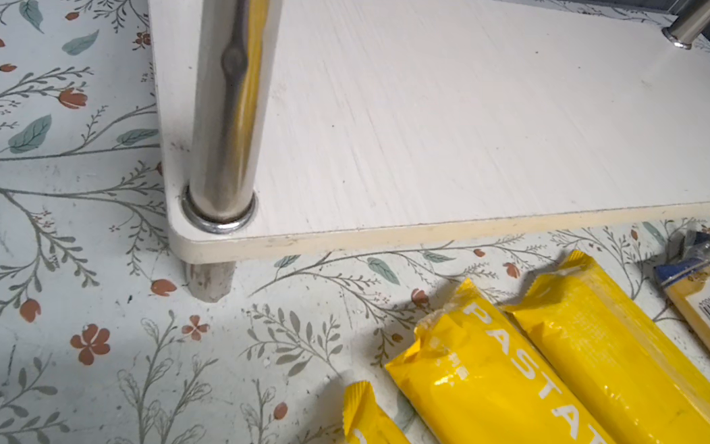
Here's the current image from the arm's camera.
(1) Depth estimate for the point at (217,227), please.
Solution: approximately 17.7 cm
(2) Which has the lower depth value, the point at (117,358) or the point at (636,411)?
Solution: the point at (117,358)
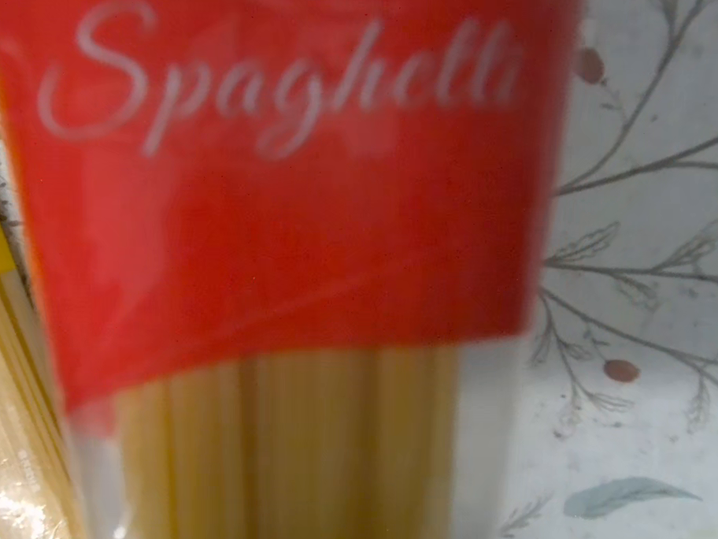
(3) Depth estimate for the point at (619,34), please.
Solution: approximately 13.5 cm
